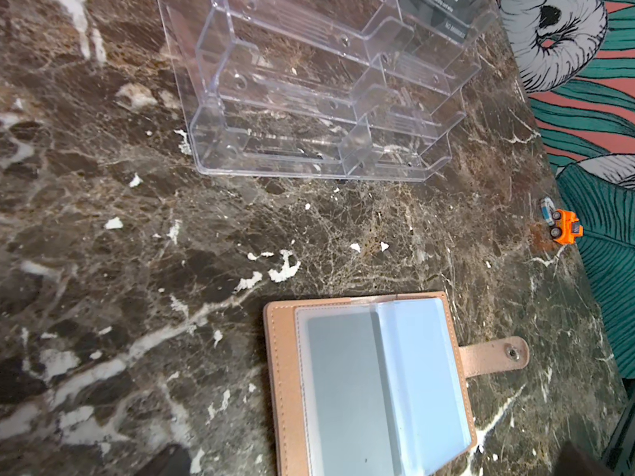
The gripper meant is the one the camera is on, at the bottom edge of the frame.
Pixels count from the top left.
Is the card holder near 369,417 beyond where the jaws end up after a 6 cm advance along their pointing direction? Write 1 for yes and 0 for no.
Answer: 1
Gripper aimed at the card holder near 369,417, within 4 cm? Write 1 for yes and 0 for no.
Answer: 0
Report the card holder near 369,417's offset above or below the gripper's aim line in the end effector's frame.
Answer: down: 7.9 cm
